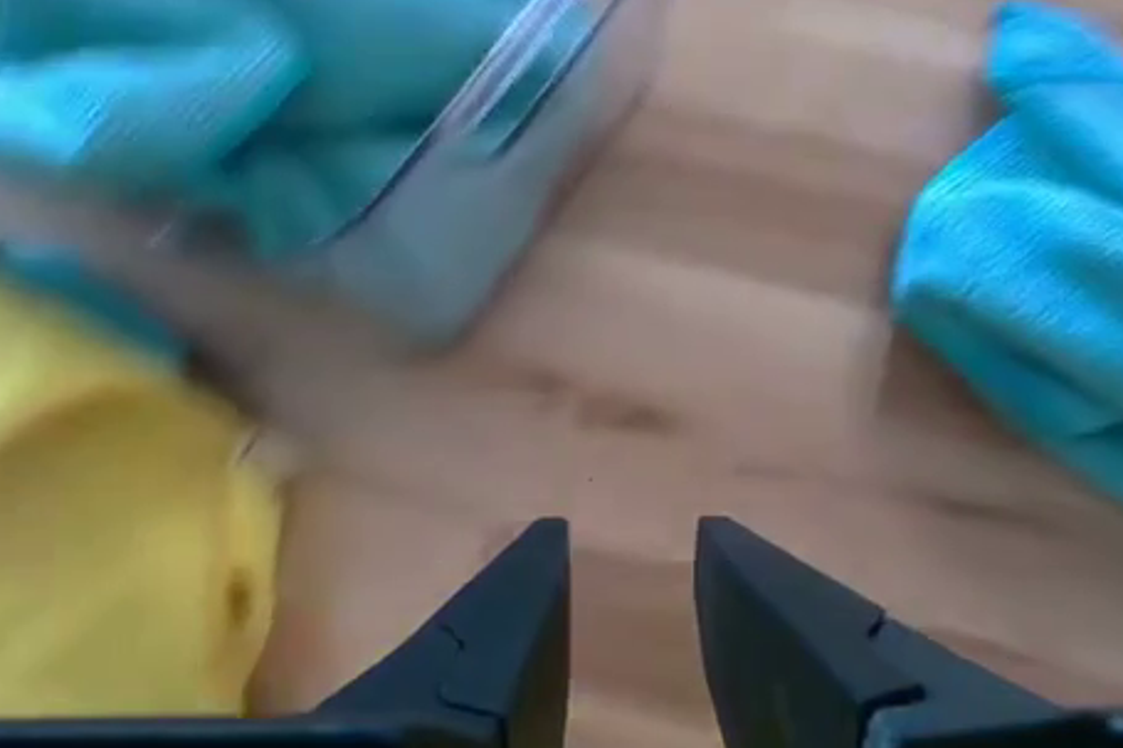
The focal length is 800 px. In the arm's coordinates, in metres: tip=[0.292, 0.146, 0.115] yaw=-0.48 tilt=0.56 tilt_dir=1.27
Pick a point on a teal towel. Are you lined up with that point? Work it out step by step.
Teal towel: pixel (1121, 272)
Spot straight below the gripper: (648, 558)
Error right in the image: about 0.118 m
Error up in the image: about 0.068 m
Image right, in the arm's axes = (cos(yaw), sin(yaw)) = (cos(-0.48), sin(-0.48)) = (0.887, -0.462)
Image up, in the arm's axes = (-sin(yaw), cos(yaw)) = (0.462, 0.887)
Move = error right * image right + error up * image up = 0.118 * (0.887, -0.462) + 0.068 * (0.462, 0.887) = (0.136, 0.006) m
Goal = tip + move = (0.292, 0.146) + (0.136, 0.006) = (0.428, 0.152) m
Distance to move = sqrt(0.136^2 + 0.006^2) = 0.136 m
Lined up (within 0.02 m)? 0.136 >= 0.02, so no
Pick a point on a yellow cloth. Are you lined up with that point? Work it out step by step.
Yellow cloth: pixel (23, 522)
Spot straight below the gripper: (648, 558)
Error right in the image: about -0.153 m
Error up in the image: about 0.008 m
Image right, in the arm's axes = (cos(yaw), sin(yaw)) = (cos(-0.48), sin(-0.48)) = (0.887, -0.462)
Image up, in the arm's axes = (-sin(yaw), cos(yaw)) = (0.462, 0.887)
Move = error right * image right + error up * image up = -0.153 * (0.887, -0.462) + 0.008 * (0.462, 0.887) = (-0.132, 0.078) m
Goal = tip + move = (0.292, 0.146) + (-0.132, 0.078) = (0.160, 0.224) m
Distance to move = sqrt((-0.132)^2 + 0.078^2) = 0.153 m
Lined up (within 0.02 m)? 0.153 >= 0.02, so no
